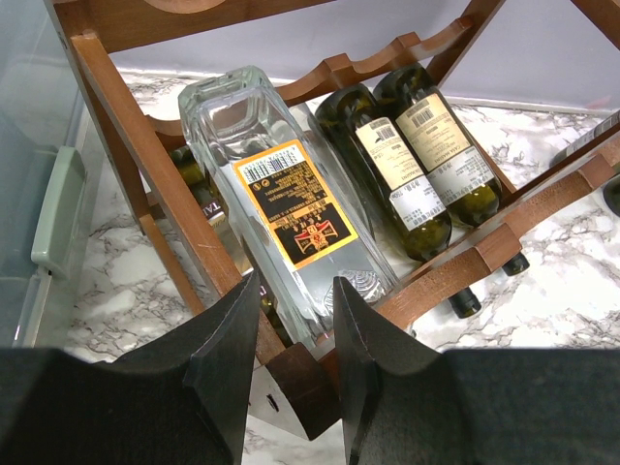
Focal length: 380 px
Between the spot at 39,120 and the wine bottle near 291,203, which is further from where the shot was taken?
Farther: the spot at 39,120
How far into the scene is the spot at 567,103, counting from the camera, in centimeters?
That's 67.0 cm.
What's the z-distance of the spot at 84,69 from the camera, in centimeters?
Maybe 18.4 cm.
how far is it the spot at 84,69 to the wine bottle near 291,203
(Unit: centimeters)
I'd say 12.0 cm.
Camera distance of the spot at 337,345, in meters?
Approximately 0.134 m.
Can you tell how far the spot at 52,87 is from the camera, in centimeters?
It's 27.8 cm away.
